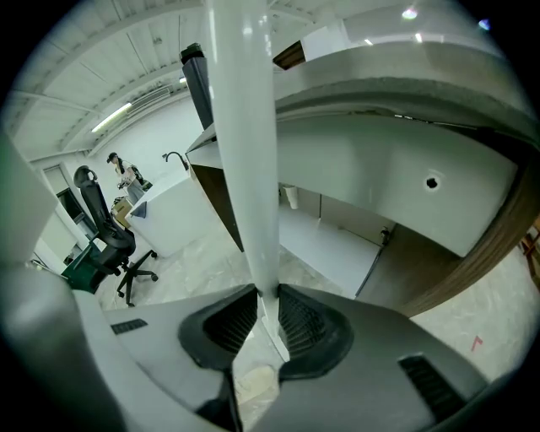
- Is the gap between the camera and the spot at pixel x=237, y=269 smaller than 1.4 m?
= yes
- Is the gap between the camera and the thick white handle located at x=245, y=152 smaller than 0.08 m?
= yes
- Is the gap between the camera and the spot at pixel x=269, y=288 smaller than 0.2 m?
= yes
